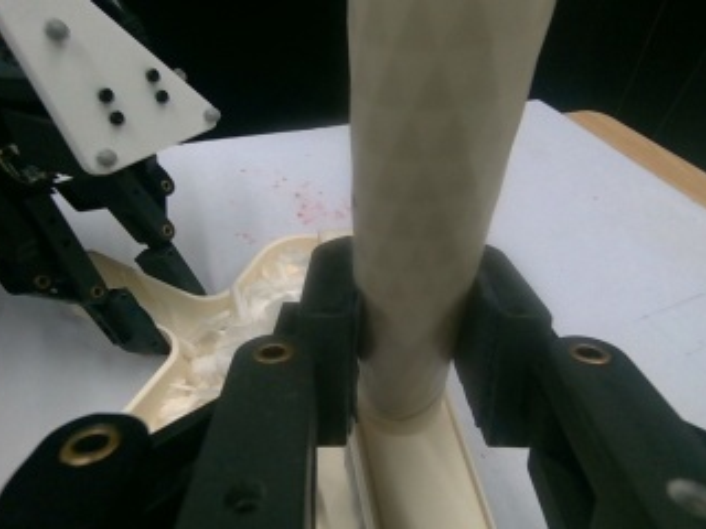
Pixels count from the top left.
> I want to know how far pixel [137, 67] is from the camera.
That's 15.6 cm.
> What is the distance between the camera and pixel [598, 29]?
About 116.4 cm from the camera.
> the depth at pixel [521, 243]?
It's 32.5 cm away.
